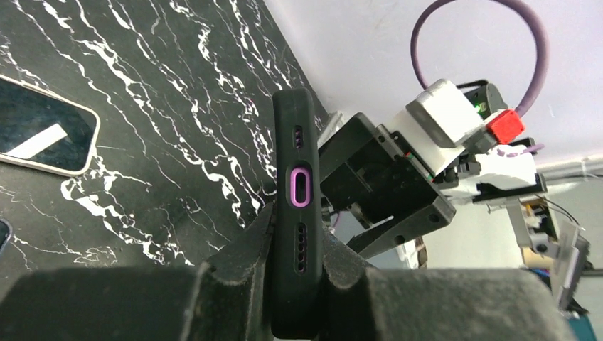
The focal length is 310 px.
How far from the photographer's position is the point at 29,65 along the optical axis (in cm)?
30.0

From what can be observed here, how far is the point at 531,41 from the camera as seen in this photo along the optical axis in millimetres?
551

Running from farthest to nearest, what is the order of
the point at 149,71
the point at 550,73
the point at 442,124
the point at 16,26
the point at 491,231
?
1. the point at 491,231
2. the point at 550,73
3. the point at 149,71
4. the point at 16,26
5. the point at 442,124

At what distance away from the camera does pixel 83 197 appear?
12.30 inches

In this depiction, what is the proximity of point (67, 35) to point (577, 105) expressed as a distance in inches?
32.71

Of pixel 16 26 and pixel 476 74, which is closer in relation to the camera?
pixel 16 26

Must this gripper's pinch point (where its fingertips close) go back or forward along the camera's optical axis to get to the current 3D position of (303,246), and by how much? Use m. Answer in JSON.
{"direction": "back", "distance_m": 0.072}

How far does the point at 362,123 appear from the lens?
0.228m

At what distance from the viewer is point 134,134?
0.368 meters

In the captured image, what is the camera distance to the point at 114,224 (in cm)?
33.0

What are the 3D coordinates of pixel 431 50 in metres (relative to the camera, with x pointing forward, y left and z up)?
(0.622, -0.276, 0.250)

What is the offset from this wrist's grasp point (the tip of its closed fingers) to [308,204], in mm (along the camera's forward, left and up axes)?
(-67, -6, 9)

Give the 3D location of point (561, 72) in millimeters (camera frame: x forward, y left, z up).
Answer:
(558, -489, 185)

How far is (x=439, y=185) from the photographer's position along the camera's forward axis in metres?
0.350

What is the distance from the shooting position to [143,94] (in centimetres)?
38.9

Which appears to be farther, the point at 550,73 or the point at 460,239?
the point at 460,239

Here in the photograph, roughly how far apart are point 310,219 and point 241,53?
53.5cm

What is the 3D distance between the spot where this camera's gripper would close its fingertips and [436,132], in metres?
0.129

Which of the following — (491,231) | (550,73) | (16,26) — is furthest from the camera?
(491,231)

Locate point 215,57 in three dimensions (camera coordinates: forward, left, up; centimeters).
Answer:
(50.0, 13.2, 19.0)

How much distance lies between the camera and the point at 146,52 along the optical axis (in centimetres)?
40.5

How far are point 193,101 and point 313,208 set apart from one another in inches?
16.23

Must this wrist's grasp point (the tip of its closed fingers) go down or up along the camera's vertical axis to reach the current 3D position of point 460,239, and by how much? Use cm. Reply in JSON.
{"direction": "down", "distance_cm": 50.6}

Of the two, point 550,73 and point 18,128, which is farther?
point 550,73

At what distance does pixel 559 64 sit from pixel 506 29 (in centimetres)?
11.5

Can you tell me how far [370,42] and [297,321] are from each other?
0.684m

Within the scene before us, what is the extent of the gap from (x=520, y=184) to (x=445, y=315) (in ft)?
1.817
